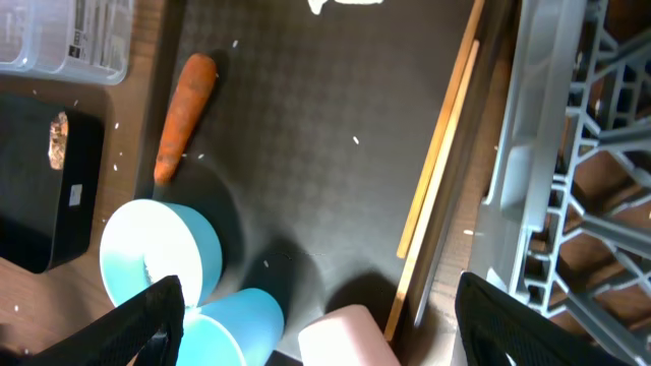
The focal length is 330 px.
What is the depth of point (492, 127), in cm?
23.5
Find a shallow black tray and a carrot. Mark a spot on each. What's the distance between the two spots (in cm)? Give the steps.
Shallow black tray: at (46, 220), depth ≈ 40.2 cm
Carrot: at (197, 77), depth ≈ 29.0 cm
Offset in the image plane ≈ 26.8 cm
Depth offset = 40.2 - 29.0 = 11.2 cm
Total distance = √(offset in the image plane² + depth offset²) = √(26.8² + 11.2²) = 29.0 cm
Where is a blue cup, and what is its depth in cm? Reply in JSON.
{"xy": [234, 326], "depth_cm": 23.4}
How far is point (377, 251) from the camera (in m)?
0.270
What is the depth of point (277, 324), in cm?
28.6
